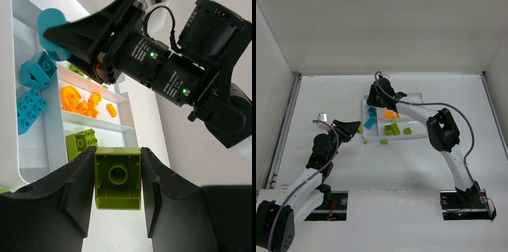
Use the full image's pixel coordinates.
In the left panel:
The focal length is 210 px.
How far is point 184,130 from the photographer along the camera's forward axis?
0.88m

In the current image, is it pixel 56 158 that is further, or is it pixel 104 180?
pixel 56 158

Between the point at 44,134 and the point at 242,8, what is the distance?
746 millimetres

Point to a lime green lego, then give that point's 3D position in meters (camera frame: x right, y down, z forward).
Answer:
(117, 178), at (-0.005, 0.035, 0.135)

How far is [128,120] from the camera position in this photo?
542 mm

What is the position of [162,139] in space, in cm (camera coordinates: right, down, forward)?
(15.5, 5.4, 85.8)

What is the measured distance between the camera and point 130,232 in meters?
0.45

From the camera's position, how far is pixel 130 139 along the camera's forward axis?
533mm

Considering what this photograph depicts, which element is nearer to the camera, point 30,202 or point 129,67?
point 30,202

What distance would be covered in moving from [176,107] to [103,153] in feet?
2.71

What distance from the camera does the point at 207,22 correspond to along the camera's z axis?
0.22 m

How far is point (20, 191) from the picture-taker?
0.07 metres

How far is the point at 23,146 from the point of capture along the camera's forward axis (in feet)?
0.91

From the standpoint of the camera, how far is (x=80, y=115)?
348mm

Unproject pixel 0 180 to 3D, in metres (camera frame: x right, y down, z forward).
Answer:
(-0.142, 0.062, 0.232)

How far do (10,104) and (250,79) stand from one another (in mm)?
850

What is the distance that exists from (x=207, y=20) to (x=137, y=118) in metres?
0.46

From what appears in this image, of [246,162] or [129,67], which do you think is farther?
[246,162]
